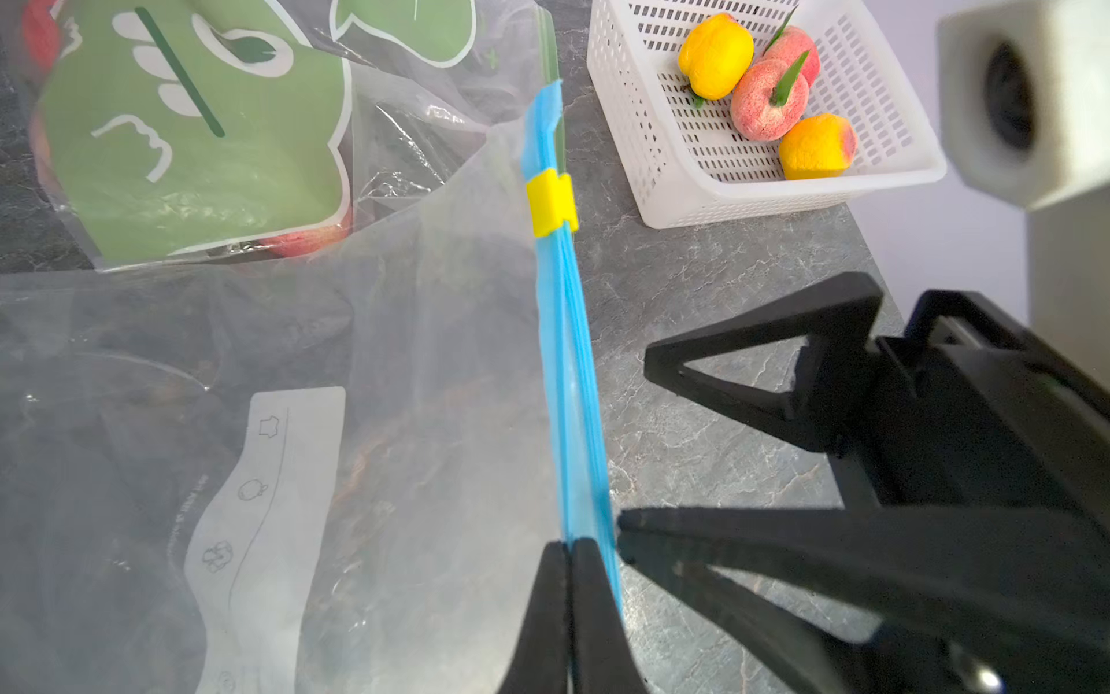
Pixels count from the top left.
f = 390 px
Sharing only one half of the picture, left or right, which half would mostly leave out the peach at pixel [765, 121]?
Left.
Which way should the peach slide to get closer to the centre of the photo, right or left?
Left.
